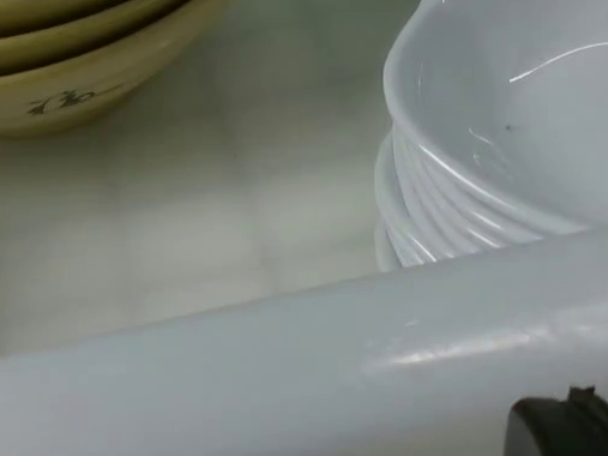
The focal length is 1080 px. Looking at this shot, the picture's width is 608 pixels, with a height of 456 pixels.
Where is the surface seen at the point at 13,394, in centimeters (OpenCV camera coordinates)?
(-4.7, 2.7, 17.4)

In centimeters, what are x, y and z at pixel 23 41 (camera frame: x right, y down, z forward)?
(-8.1, -5.4, 30.4)

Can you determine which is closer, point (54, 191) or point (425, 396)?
point (425, 396)

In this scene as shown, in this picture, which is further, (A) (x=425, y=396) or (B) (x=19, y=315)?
(B) (x=19, y=315)

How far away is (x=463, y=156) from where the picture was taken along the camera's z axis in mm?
279

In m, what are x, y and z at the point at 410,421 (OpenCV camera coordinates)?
(0.016, 0.030, 0.172)

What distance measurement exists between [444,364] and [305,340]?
22 mm

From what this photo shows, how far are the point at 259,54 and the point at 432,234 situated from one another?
175mm

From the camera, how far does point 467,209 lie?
10.46 inches

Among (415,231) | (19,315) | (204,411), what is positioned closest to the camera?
(204,411)

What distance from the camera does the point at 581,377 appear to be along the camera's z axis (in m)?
0.177

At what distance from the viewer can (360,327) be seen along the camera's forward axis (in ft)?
0.591

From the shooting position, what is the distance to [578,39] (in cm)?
32.1

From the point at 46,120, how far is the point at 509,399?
0.230m

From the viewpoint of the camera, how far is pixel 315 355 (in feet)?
0.581

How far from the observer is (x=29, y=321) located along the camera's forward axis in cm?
35.6

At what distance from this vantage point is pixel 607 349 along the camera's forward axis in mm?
180

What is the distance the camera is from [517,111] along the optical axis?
1.004 feet

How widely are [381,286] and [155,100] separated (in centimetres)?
25.4

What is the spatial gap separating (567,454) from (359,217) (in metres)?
0.276

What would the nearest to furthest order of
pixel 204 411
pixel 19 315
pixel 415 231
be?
pixel 204 411 < pixel 415 231 < pixel 19 315

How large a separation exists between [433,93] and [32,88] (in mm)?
119
